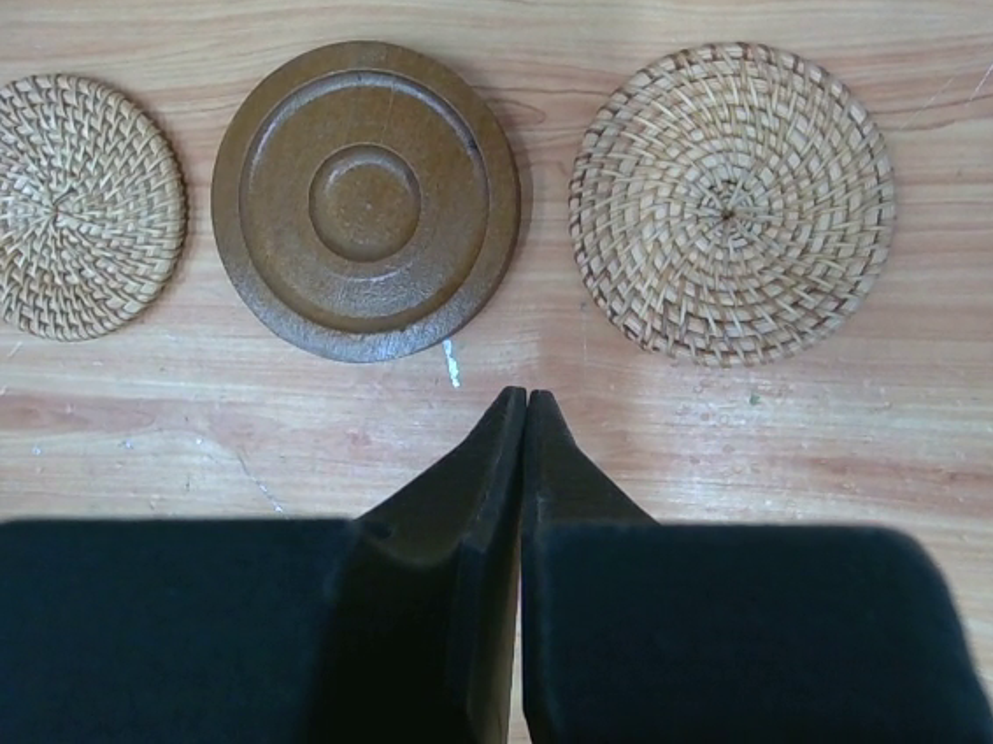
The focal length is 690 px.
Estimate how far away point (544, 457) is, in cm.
10.3
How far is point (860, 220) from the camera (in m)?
0.221
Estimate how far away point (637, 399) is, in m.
0.238
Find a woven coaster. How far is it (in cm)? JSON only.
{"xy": [730, 190], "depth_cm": 22.5}
